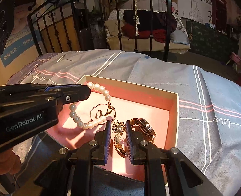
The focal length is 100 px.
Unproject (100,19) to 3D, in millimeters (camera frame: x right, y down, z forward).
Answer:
(-392, -1573, 1557)

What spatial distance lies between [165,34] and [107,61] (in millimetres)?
1099

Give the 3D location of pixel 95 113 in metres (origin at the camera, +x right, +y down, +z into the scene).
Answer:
(-0.051, 0.031, 0.201)

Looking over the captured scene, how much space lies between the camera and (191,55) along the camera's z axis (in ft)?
5.075

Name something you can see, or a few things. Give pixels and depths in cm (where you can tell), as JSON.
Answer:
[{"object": "watch", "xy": [146, 127], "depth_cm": 13.3}, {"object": "small sparkling brooch", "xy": [118, 127], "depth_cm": 12.8}, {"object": "pearl bracelet", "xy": [91, 106]}, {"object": "open box", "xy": [174, 106], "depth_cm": 16.3}, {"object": "silver bangle", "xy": [100, 113]}]

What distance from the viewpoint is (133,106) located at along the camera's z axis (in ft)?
0.684

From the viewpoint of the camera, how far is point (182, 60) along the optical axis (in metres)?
1.345

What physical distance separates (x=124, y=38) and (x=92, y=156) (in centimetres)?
128.9

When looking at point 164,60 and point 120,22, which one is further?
point 120,22

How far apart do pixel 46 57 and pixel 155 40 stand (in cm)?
110.2

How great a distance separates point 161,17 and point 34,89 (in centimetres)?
156.1

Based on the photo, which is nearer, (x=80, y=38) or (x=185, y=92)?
(x=185, y=92)

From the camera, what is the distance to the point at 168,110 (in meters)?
0.193

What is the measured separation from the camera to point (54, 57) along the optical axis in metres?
0.442

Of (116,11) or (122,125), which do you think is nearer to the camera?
(122,125)

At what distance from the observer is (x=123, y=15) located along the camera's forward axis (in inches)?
45.78

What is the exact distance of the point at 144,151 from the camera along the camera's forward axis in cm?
7.2

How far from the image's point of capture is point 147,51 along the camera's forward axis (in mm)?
1080
